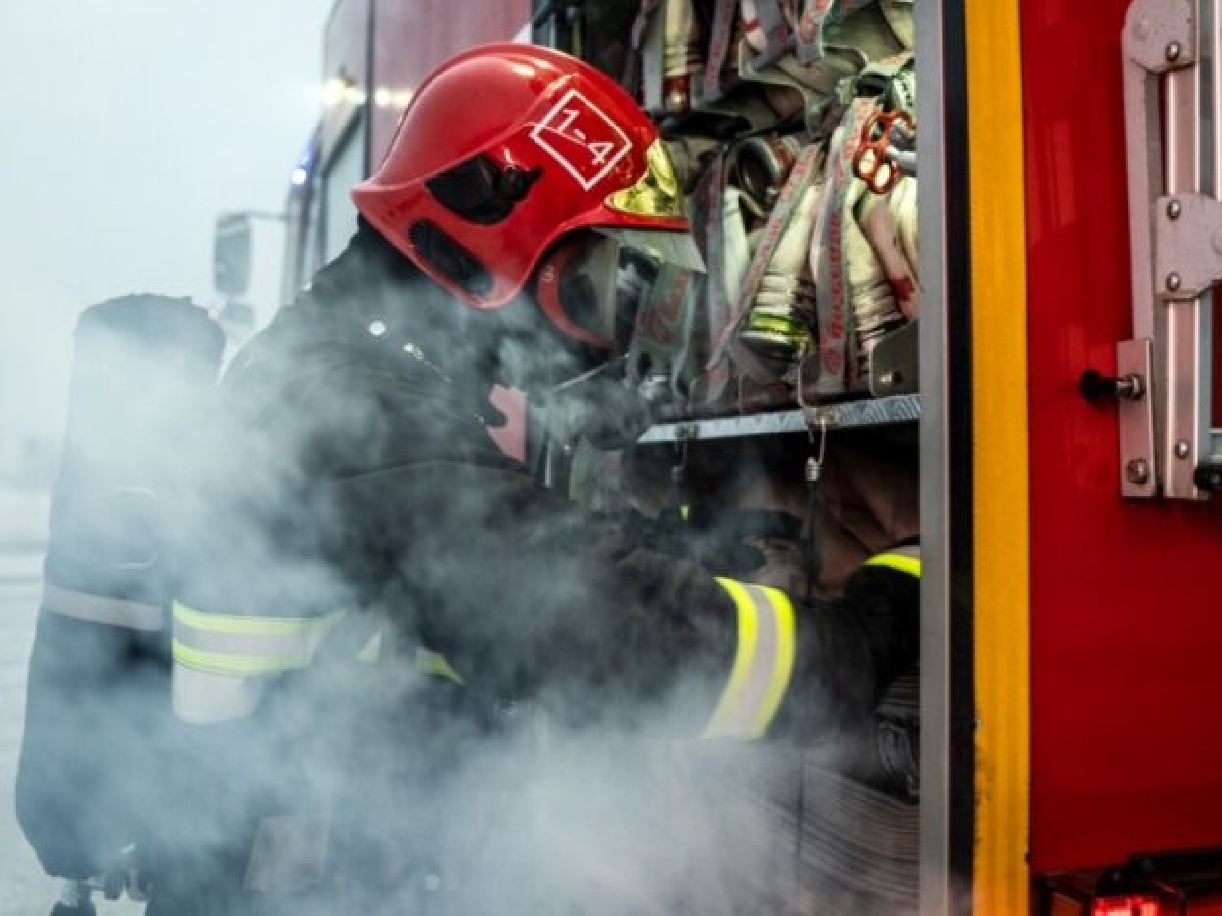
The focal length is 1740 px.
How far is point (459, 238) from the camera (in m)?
1.70
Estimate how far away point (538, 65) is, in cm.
175.1
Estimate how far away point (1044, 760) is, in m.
1.20
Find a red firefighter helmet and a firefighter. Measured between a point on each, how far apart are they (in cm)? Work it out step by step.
Red firefighter helmet: pixel (518, 173), depth ≈ 168.4 cm
Firefighter: pixel (458, 520), depth ≈ 140.4 cm
Gap across the image ≈ 31.6 cm
Depth gap = 168.4 - 140.4 = 28.0 cm
Total distance = sqrt(gap across the image^2 + depth gap^2) = sqrt(31.6^2 + 28.0^2) = 42.2 cm
